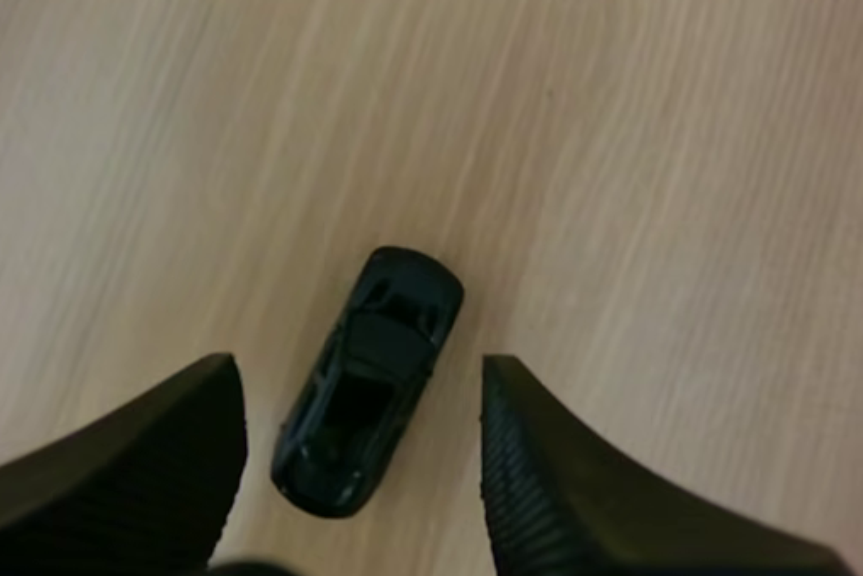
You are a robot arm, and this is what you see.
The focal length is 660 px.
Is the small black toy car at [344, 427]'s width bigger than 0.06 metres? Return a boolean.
False
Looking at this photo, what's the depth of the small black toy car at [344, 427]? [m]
0.163 metres.
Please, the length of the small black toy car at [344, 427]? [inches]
2.8 inches.
